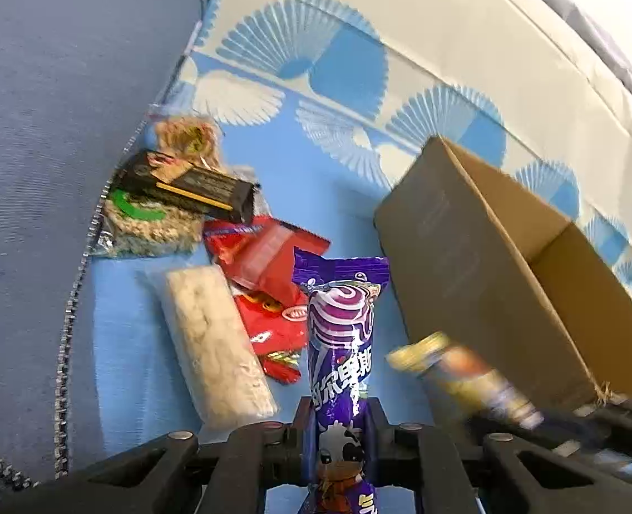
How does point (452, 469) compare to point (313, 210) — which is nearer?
point (452, 469)

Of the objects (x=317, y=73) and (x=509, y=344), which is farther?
(x=317, y=73)

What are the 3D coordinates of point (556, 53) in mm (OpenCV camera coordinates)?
(463, -423, 649)

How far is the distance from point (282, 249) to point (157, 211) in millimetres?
99

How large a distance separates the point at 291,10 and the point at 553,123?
0.564m

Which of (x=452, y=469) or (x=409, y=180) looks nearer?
(x=452, y=469)

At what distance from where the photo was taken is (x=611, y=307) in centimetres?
43.6

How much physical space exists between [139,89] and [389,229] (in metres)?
0.297

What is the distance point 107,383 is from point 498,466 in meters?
0.207

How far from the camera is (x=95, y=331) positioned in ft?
0.746

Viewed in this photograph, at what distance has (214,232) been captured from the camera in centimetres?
32.9

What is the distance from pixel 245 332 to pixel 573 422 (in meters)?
0.192

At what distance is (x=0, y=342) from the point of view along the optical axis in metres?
0.102

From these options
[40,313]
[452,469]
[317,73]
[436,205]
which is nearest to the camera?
[452,469]

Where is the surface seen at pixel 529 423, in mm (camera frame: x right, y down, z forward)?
(101, 76, 164)

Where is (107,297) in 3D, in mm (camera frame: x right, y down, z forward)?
(-139, 24, 251)

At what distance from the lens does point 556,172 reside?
789mm

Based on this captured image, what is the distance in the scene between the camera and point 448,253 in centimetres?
35.2

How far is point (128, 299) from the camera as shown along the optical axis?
0.256 m

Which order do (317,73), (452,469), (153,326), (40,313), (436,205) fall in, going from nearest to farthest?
(452,469)
(40,313)
(153,326)
(436,205)
(317,73)

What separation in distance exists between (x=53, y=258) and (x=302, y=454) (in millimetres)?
135

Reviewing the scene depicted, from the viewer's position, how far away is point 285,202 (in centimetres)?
43.3

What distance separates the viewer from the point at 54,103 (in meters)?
0.138
